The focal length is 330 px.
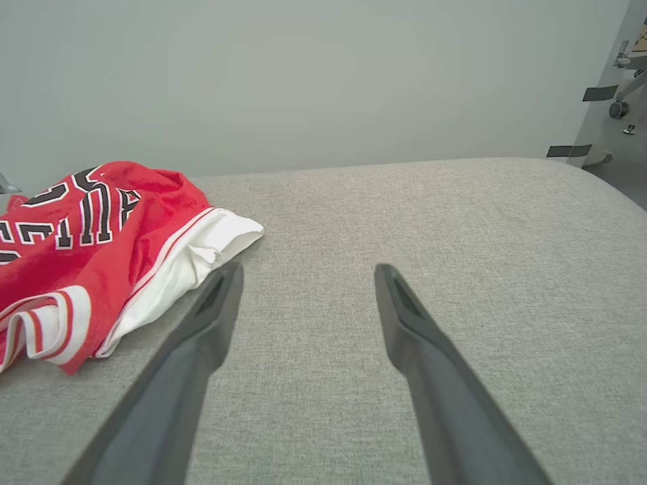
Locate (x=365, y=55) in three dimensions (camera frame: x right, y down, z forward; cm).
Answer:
(6.3, -28.2, 49.8)

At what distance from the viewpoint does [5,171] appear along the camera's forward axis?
0.689 m

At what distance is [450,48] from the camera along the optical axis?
487 millimetres

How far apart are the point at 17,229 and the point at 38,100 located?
0.494m

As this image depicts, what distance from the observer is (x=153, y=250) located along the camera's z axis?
25.6 centimetres

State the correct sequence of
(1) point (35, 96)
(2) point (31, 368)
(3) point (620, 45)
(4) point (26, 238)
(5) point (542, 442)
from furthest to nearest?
(1) point (35, 96), (3) point (620, 45), (4) point (26, 238), (2) point (31, 368), (5) point (542, 442)

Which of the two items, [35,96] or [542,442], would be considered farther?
[35,96]

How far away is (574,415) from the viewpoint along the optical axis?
181mm

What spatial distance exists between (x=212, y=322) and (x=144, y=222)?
24.4 cm

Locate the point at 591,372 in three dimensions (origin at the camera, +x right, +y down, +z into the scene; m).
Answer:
(0.155, 0.075, 0.199)

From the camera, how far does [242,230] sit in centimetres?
26.5

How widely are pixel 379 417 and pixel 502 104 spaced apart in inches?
21.07

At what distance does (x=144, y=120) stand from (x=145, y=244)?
0.437 metres

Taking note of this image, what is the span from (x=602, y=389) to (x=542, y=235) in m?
0.140

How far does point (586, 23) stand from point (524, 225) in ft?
1.210

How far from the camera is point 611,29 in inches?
18.10

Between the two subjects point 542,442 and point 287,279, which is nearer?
point 542,442

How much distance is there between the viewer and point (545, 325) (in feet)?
0.733

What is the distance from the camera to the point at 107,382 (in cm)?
19.4

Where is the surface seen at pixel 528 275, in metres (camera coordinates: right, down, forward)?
(0.153, 0.025, 0.258)

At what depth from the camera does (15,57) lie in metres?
0.521

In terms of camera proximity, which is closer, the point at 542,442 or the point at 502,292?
the point at 542,442

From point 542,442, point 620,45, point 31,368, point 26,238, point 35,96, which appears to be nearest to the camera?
point 542,442
